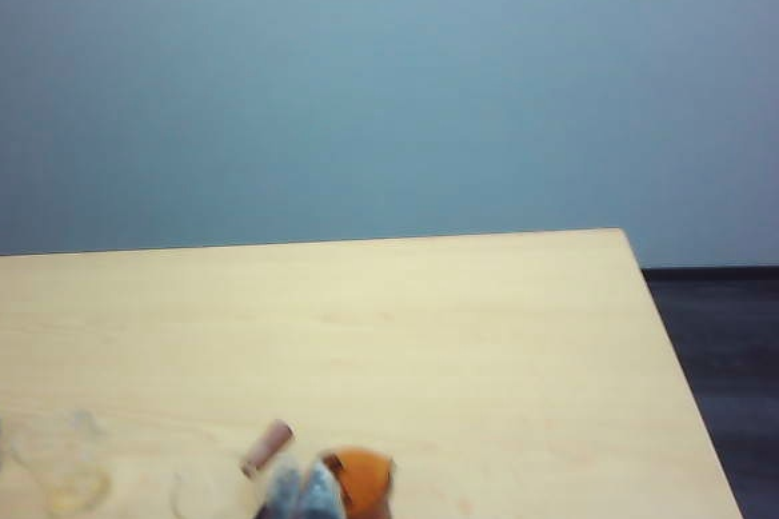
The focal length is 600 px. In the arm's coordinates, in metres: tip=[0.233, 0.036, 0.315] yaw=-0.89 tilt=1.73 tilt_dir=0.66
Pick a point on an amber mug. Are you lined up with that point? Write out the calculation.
Amber mug: at (363, 515)
Spot straight below the gripper: below the image
Offset right in the image ≈ -0.025 m
Offset up in the image ≈ 0.207 m
Image right, in the arm's axes = (cos(yaw), sin(yaw)) = (cos(-0.89), sin(-0.89)) = (0.629, -0.777)
Image up, in the arm's axes = (-sin(yaw), cos(yaw)) = (0.777, 0.629)
Move = offset right × image right + offset up × image up = -0.025 × (0.629, -0.777) + 0.207 × (0.777, 0.629) = (0.145, 0.150) m
Target = tip + move = (0.233, 0.036) + (0.145, 0.150) = (0.378, 0.186) m
Distance to move = √(0.145² + 0.150²) = 0.209 m
Lined up (within 0.02 m)? 0.209 ≥ 0.02, so no
